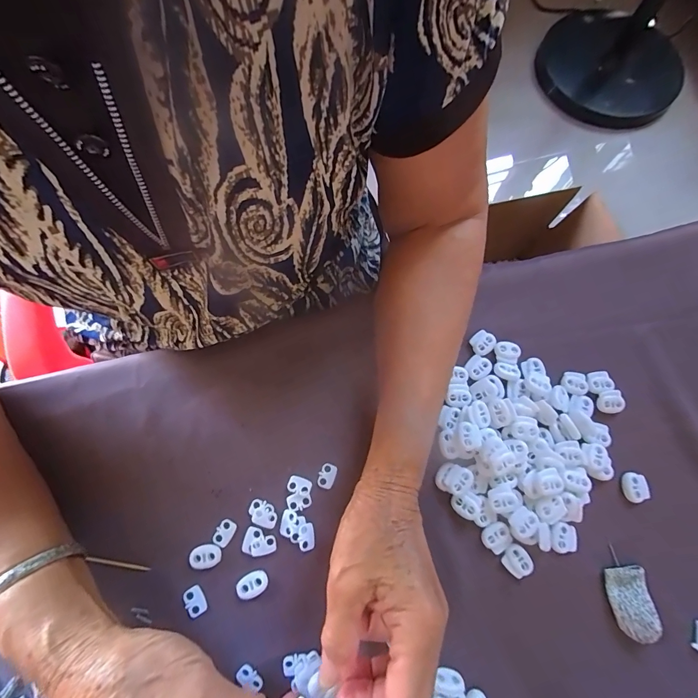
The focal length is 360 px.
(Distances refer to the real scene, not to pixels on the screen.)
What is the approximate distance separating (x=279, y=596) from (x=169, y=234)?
10.06 inches

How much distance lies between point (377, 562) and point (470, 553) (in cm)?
10.6

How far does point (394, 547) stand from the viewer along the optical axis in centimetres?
21.3

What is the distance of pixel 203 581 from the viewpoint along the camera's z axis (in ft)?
0.87

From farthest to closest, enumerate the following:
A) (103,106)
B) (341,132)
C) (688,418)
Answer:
(688,418) → (341,132) → (103,106)

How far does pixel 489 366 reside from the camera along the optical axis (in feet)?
1.02

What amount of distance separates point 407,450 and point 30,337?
370 millimetres

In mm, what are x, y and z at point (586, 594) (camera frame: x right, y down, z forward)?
(178, 185, 269)

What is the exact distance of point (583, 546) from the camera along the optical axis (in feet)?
0.90

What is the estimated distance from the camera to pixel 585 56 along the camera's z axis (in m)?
1.08

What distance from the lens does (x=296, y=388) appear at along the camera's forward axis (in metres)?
0.31

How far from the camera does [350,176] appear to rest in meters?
0.21

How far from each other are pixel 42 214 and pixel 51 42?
73 mm

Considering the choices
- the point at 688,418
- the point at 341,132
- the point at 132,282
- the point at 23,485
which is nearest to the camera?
the point at 341,132

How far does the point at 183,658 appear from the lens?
0.644ft

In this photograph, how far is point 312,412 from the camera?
0.987ft

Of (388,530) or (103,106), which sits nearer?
(103,106)

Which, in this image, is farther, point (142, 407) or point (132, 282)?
point (142, 407)

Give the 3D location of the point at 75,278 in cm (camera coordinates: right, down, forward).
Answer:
(-15.4, -3.9, 20.2)

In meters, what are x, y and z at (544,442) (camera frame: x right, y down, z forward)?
(0.158, 0.075, 0.289)

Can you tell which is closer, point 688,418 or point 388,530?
point 388,530

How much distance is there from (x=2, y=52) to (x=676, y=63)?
1547 mm

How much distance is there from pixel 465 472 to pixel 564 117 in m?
1.26
